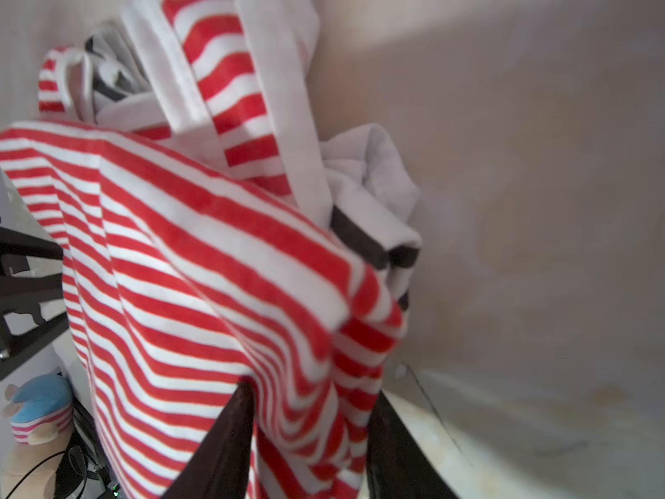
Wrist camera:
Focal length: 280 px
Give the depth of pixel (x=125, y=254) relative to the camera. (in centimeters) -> 9.0 cm
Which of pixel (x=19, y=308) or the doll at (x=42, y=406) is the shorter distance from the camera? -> pixel (x=19, y=308)
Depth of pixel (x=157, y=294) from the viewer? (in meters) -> 0.093 m
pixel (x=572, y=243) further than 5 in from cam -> no
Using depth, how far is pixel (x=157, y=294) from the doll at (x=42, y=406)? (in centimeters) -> 49.9 cm
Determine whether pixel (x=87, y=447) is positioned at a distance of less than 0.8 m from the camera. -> yes
